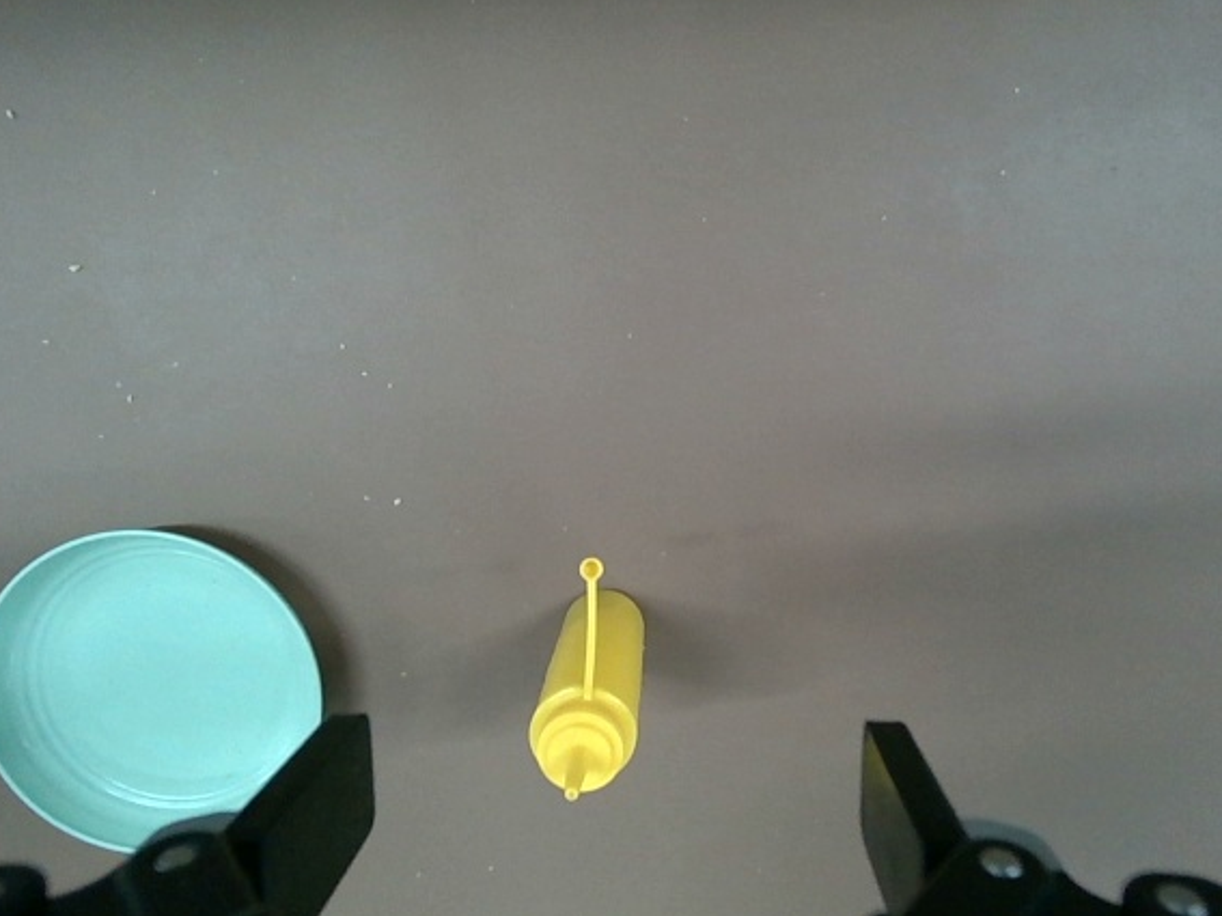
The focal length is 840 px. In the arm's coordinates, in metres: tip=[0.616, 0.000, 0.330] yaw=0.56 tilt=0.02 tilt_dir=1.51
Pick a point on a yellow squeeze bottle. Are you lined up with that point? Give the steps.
Yellow squeeze bottle: pixel (591, 697)
Spot straight below the gripper: (650, 477)
Error right in the image ~ -0.024 m
Error up in the image ~ -0.074 m
Image right, in the arm's axes = (cos(yaw), sin(yaw)) = (cos(0.56), sin(0.56)) = (0.847, 0.531)
Image up, in the arm's axes = (-sin(yaw), cos(yaw)) = (-0.531, 0.847)
Move = error right * image right + error up * image up = -0.024 * (0.847, 0.531) + (-0.074) * (-0.531, 0.847) = (0.019, -0.075) m
Target = tip + move = (0.616, 0.000) + (0.019, -0.075) = (0.635, -0.075) m
Distance to move = sqrt(0.019**2 + (-0.075)**2) = 0.077 m
Lined up (within 0.02 m)? 0.077 >= 0.02, so no
